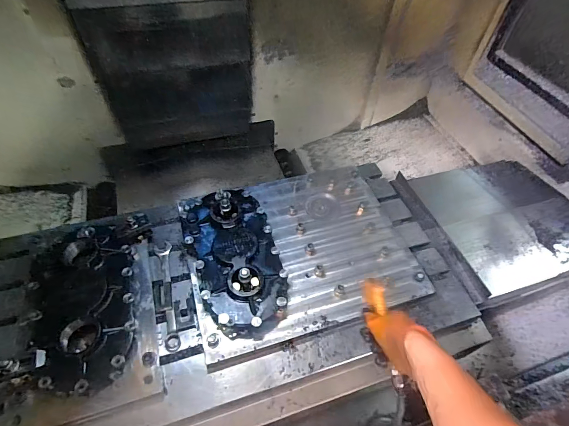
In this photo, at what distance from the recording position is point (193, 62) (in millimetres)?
1505

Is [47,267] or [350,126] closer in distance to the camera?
[47,267]

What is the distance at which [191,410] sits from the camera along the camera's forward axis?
29.75 inches

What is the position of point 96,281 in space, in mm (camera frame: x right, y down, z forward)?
(-450, 164, 825)

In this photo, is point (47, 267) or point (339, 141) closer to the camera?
point (47, 267)

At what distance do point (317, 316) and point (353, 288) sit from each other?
0.12m

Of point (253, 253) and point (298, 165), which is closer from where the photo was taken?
point (253, 253)

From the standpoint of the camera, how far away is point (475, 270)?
1142 millimetres

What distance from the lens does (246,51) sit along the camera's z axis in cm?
153.0

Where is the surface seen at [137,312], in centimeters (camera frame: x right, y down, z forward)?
(-35.1, 23.9, 82.3)

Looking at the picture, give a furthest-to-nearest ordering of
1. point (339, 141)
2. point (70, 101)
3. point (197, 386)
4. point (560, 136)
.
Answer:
1. point (339, 141)
2. point (70, 101)
3. point (560, 136)
4. point (197, 386)

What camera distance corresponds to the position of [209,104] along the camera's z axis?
1.64 m

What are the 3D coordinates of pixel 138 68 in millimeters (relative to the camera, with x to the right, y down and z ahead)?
(-603, -599, 1423)

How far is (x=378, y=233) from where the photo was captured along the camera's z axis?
101.4 centimetres

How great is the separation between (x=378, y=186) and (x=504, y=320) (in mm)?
760

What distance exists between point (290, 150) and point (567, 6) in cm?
133.7

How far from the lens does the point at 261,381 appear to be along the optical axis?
0.78m

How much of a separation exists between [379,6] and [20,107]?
1.71 metres

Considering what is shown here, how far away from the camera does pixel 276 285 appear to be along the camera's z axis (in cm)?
83.6

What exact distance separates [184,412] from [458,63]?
193.0 cm

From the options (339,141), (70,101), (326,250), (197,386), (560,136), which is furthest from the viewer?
(339,141)

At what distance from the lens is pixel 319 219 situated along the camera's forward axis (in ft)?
3.44

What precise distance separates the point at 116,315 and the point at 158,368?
155mm
